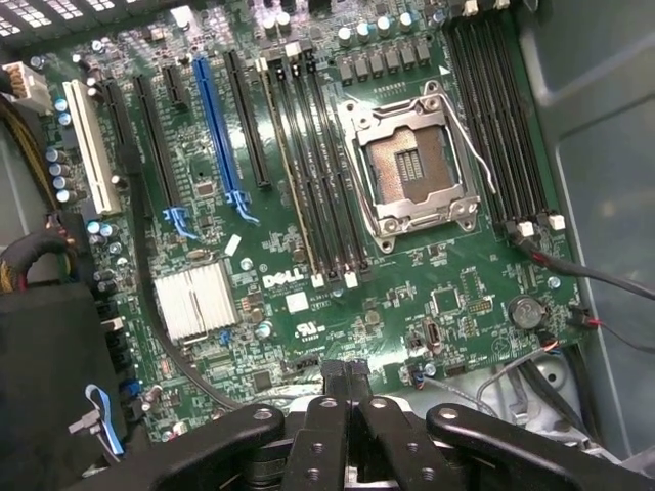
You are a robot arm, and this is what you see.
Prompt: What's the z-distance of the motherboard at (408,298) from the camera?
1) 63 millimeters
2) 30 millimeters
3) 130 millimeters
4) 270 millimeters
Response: 4) 270 millimeters

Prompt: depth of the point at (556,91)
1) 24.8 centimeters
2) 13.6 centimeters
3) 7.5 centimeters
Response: 1) 24.8 centimeters

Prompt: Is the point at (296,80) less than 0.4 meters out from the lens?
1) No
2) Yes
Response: 2) Yes

